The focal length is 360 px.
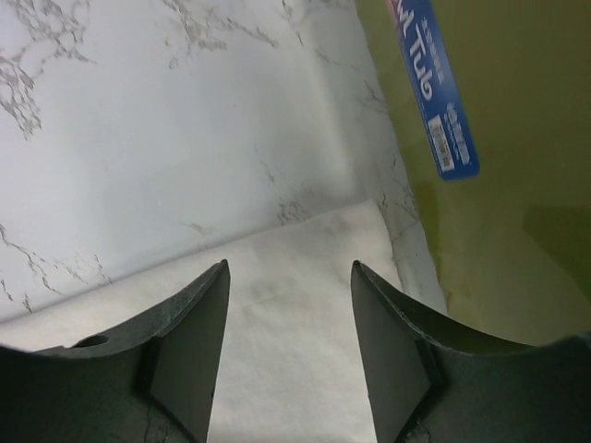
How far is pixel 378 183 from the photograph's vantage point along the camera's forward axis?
0.658ft

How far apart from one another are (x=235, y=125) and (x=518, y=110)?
0.147 m

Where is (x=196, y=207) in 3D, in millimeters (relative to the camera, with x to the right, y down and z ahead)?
(-54, -8, 200)

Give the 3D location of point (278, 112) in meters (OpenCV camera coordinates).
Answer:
(-0.008, -0.061, 0.198)

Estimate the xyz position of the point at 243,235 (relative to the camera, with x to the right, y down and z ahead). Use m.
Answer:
(-0.028, 0.007, 0.201)

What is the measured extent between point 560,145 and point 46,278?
23.5 centimetres

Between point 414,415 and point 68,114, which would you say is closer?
point 414,415

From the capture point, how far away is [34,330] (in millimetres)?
200

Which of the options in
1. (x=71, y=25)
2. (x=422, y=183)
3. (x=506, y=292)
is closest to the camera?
(x=506, y=292)

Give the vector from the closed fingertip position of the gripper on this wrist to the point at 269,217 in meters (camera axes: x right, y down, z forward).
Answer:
(-0.012, -0.024, 0.052)

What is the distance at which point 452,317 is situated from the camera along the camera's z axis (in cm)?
17.2

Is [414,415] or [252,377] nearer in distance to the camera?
[414,415]

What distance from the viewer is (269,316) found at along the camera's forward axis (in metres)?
0.202

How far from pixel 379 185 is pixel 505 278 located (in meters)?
0.103

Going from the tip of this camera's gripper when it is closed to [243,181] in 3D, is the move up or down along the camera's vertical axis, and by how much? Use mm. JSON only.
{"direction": "up", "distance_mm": 43}

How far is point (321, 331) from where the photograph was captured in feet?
0.664

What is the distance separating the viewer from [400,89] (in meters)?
0.146

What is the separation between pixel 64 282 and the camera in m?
0.200

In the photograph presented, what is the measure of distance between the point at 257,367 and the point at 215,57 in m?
0.174

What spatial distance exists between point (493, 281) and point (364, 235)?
90 millimetres

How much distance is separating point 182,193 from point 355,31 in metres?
0.131

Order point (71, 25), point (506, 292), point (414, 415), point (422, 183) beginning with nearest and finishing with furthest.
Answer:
point (414, 415) → point (506, 292) → point (422, 183) → point (71, 25)

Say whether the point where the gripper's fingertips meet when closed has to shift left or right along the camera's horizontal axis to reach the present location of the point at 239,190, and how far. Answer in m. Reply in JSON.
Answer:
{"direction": "left", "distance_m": 0.028}

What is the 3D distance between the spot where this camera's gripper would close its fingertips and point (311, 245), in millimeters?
54

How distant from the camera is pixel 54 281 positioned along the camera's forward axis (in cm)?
20.0

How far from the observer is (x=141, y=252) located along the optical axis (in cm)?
20.0

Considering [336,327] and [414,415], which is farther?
[336,327]
